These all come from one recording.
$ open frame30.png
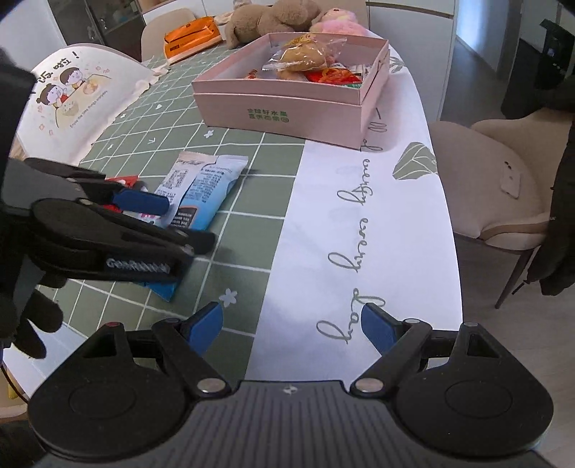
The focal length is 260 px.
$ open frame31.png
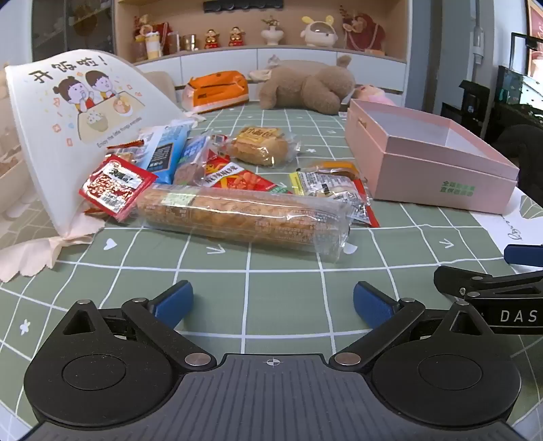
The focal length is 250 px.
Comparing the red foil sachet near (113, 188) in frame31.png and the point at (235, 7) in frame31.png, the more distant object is the point at (235, 7) in frame31.png.
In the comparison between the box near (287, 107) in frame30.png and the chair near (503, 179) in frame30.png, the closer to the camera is the box.
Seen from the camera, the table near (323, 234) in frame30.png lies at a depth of 0.21 m.
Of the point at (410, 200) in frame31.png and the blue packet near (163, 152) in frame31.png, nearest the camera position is the point at (410, 200) in frame31.png.
